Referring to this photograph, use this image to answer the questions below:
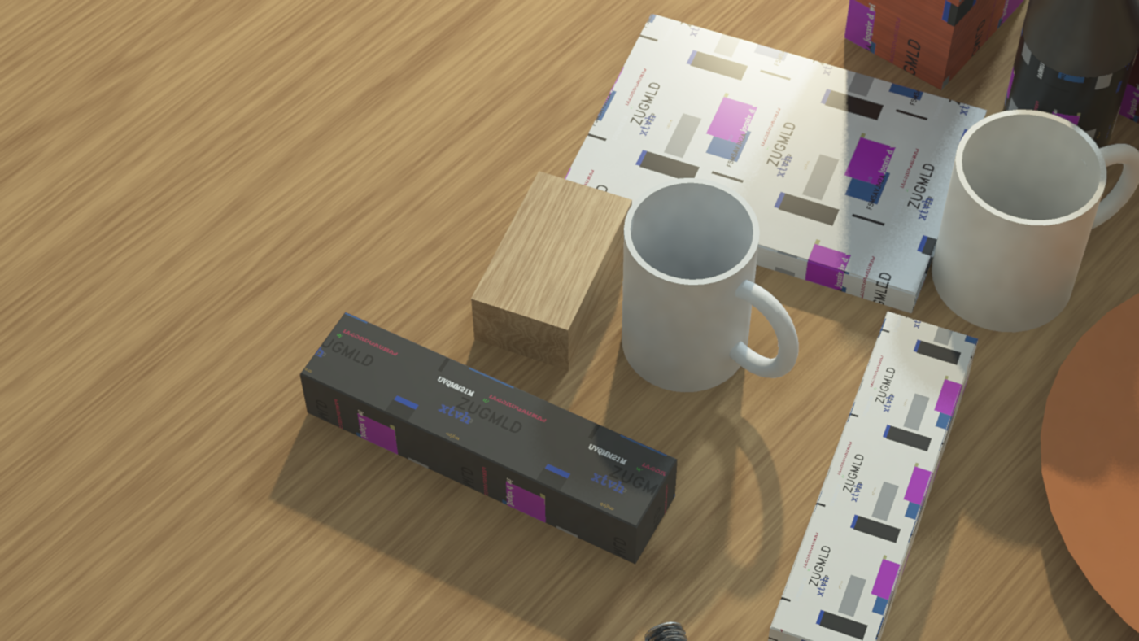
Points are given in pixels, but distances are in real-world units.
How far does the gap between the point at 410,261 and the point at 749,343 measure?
0.624 feet

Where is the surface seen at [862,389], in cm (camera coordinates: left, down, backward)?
(-14.6, 3.4, -105.5)

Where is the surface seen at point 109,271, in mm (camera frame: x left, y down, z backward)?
(250, -27, -1151)

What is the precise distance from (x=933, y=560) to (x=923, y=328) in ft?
0.39

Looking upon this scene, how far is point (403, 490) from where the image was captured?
3.507ft

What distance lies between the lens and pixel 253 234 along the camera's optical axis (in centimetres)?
116.5

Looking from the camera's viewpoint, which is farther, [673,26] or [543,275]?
[673,26]

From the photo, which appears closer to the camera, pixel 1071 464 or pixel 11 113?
pixel 1071 464

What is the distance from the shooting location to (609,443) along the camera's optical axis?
1.04m

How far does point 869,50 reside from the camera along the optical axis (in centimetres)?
123.9

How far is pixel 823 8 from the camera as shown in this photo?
4.135ft

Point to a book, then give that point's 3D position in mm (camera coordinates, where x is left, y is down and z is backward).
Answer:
(787, 152), at (-121, -93, -1173)

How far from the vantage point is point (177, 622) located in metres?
1.03

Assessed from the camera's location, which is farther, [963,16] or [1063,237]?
[963,16]

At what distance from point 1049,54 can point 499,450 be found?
13.94 inches

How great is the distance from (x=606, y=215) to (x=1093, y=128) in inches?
10.53

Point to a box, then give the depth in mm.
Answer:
[490,437], 1043 mm

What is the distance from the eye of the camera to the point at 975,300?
111.0 cm

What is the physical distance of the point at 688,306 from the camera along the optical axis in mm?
1040
